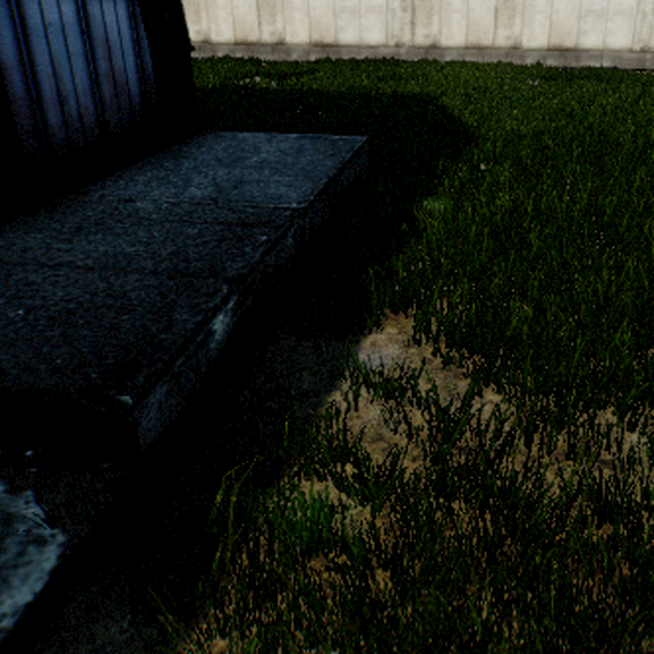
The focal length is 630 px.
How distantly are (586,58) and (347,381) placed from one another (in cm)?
2672

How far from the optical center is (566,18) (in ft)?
84.0

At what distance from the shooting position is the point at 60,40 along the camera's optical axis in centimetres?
838

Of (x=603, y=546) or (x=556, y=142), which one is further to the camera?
(x=556, y=142)

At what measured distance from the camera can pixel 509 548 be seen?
148 inches

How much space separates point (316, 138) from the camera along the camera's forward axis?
1110 centimetres

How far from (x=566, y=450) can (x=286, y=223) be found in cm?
396

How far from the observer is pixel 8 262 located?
6.36m

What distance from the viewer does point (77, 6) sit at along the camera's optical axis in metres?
8.63

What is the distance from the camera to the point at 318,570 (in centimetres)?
379

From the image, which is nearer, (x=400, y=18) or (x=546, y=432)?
(x=546, y=432)

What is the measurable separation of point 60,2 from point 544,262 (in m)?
6.99

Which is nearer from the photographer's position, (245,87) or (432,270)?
(432,270)

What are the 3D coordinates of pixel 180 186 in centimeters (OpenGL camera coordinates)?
(-190, 192, -858)

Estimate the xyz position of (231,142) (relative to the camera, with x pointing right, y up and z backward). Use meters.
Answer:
(-1.59, 3.23, -10.94)

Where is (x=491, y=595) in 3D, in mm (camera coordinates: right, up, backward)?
(894, -1411, -3405)

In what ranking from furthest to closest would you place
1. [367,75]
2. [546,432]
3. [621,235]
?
[367,75]
[621,235]
[546,432]

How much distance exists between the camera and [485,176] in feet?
31.8

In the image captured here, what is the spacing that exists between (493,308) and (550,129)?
948 centimetres

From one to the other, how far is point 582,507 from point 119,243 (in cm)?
509

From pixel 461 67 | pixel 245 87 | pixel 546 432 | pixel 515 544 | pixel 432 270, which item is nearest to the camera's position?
pixel 515 544

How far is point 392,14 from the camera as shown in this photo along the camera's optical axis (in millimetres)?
27379

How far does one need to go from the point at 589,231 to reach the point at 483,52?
22719mm
